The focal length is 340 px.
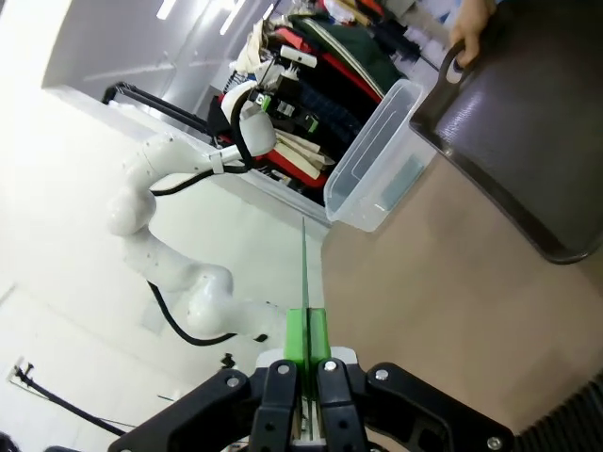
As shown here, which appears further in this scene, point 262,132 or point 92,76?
point 92,76

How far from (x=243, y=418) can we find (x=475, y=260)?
38.5 centimetres

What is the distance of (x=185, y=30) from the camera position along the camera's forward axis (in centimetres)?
333.3

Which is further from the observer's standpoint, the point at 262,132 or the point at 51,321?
the point at 51,321

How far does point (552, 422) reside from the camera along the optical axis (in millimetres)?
189

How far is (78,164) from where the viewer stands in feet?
5.908

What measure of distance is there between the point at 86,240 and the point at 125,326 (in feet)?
2.655

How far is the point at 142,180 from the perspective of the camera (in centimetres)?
76.2

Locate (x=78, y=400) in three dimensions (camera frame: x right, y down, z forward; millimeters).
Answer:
(-1865, 1394, 2153)

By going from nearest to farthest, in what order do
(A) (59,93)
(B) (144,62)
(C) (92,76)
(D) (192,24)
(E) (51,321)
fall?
1. (A) (59,93)
2. (C) (92,76)
3. (E) (51,321)
4. (B) (144,62)
5. (D) (192,24)

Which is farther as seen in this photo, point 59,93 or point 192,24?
point 192,24

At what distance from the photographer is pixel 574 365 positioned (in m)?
0.211

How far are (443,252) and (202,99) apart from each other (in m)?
6.188

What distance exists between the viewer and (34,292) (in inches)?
92.88

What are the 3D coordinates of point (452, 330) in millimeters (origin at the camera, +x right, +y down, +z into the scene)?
(186, 119, 381)

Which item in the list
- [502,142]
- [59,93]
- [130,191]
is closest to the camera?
[502,142]

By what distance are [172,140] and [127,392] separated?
104.75 inches

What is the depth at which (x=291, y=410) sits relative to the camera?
9.4 centimetres

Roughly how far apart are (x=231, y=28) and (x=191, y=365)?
5140 mm

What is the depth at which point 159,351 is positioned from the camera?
2.562m

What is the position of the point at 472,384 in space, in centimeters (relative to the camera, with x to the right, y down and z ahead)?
(18.3, 16.2, 30.8)

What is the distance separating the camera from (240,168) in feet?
2.662

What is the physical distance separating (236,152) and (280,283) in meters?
1.425
